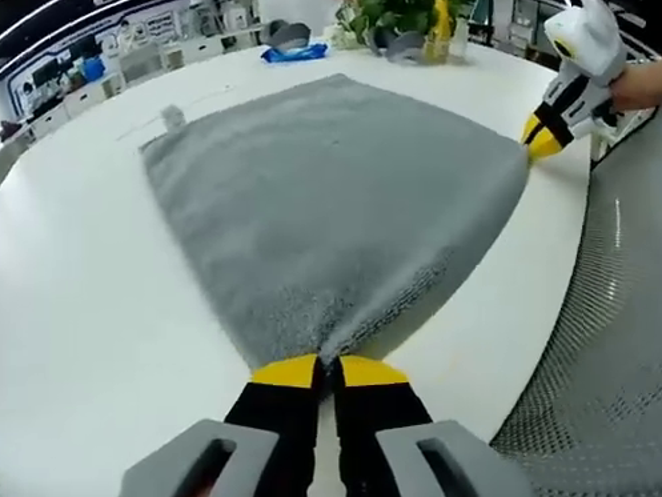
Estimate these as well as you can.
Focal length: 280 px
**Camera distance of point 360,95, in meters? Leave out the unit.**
0.355

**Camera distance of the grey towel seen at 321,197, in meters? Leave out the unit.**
0.199

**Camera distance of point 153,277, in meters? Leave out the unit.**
0.162

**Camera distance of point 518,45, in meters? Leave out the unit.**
4.569

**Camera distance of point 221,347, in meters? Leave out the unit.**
0.132

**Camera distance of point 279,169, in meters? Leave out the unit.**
0.228

